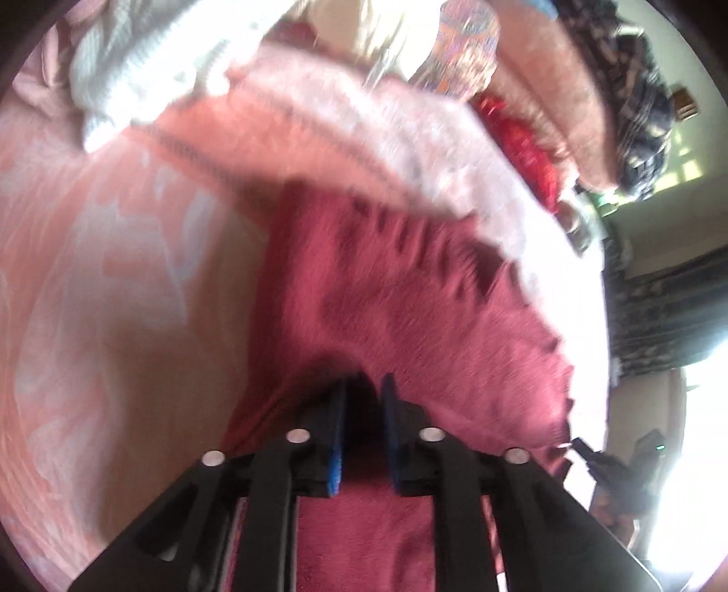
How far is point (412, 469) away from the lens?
6.8 cm

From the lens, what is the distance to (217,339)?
0.154m

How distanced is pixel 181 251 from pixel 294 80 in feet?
0.759

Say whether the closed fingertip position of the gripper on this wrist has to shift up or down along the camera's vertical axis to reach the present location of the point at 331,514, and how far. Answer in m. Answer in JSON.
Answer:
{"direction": "down", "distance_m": 0.101}

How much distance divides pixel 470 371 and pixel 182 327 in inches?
8.83

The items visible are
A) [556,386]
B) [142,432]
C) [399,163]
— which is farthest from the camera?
[556,386]

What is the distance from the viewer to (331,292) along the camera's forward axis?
179 mm

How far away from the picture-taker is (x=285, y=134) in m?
0.207

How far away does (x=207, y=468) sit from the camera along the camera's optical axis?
0.061m

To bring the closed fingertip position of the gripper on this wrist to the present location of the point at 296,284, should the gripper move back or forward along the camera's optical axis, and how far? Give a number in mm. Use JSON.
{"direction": "forward", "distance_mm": 26}

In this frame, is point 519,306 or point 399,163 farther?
point 519,306

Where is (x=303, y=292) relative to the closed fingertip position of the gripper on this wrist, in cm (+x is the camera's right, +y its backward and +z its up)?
(-3.4, -2.9, 4.5)

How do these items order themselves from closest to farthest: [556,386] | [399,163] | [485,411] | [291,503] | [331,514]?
[291,503]
[331,514]
[485,411]
[399,163]
[556,386]

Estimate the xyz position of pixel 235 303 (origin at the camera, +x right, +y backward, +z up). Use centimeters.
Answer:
(-8.0, -16.4, 0.4)

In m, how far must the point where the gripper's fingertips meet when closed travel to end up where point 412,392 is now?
0.079

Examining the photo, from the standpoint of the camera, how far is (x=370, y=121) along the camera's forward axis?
26.3cm

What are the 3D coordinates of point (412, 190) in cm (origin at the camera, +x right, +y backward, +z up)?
(5.1, -26.7, 12.3)

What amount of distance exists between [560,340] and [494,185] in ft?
0.865

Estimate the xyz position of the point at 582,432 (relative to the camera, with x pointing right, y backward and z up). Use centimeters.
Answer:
(46.3, -41.3, -25.9)

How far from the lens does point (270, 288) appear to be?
0.154 meters

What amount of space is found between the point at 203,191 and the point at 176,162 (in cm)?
4.0

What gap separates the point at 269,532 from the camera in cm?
4.3

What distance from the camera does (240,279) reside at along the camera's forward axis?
0.169 m

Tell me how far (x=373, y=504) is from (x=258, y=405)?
0.359 feet

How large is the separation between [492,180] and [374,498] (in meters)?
0.452

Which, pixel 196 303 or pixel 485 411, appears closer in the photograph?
pixel 196 303

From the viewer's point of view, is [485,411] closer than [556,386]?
Yes
